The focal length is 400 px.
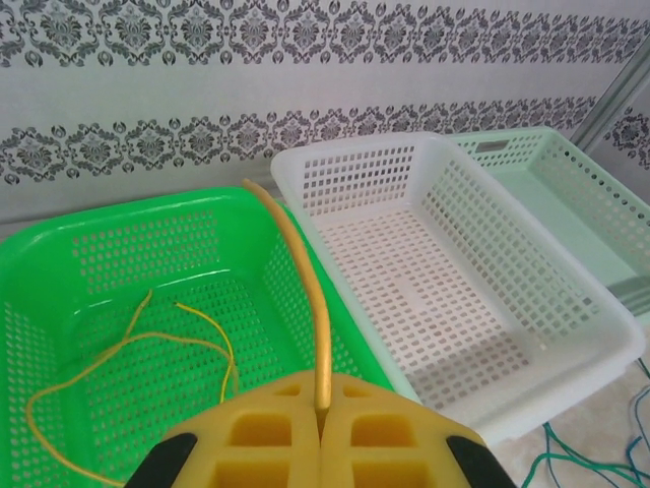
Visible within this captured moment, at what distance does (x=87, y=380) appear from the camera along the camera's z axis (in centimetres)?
35.1

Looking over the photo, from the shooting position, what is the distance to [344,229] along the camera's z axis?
20.88 inches

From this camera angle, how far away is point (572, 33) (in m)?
0.604

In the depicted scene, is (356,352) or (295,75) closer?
(356,352)

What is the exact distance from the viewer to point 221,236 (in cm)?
42.8

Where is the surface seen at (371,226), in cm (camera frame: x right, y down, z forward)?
(7.2, -2.9, 54.2)

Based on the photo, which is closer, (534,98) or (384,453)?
(384,453)

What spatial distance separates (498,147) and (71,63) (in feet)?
1.946

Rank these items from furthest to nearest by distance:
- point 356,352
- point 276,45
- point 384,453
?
point 276,45, point 356,352, point 384,453

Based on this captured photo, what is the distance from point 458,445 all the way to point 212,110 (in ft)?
1.571

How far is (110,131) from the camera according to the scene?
0.444 metres

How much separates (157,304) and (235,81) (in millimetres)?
263

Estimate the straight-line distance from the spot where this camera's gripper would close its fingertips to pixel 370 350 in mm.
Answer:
227

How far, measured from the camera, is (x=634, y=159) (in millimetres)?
745

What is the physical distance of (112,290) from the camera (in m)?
0.401

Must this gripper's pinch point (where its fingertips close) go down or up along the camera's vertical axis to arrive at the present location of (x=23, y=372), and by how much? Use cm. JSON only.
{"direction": "down", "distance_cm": 5.8}

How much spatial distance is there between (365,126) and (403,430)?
558 millimetres

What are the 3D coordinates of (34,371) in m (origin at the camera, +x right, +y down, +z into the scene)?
(-0.220, 0.096, 0.306)

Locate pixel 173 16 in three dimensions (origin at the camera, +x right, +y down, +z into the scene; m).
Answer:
(-0.141, -0.224, 0.385)

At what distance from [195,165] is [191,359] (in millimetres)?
259

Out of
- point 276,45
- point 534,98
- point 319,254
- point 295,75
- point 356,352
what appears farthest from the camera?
point 534,98

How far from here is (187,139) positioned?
1.603ft

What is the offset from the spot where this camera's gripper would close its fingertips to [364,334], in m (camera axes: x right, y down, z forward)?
(0.035, 0.035, 0.223)

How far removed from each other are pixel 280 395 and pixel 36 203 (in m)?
0.519

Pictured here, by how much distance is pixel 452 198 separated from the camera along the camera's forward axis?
531 mm

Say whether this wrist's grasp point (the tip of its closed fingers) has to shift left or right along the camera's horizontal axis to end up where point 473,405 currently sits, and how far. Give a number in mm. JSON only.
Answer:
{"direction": "right", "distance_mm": 157}

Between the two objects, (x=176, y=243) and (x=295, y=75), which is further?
(x=295, y=75)
